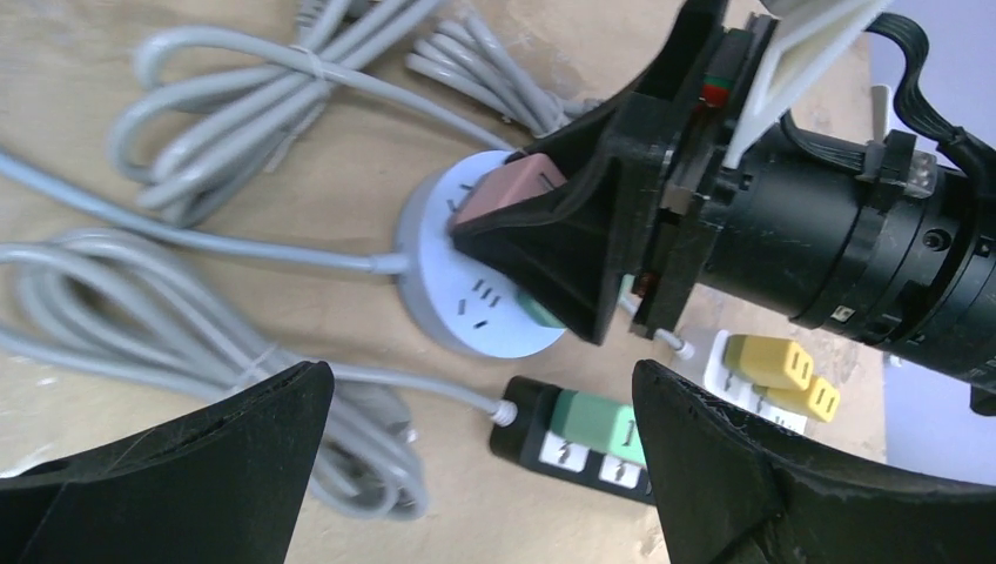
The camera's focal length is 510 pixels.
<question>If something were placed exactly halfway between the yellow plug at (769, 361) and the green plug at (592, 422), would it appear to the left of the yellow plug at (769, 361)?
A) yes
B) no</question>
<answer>A</answer>
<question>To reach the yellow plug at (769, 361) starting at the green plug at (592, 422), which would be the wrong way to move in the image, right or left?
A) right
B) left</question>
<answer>B</answer>
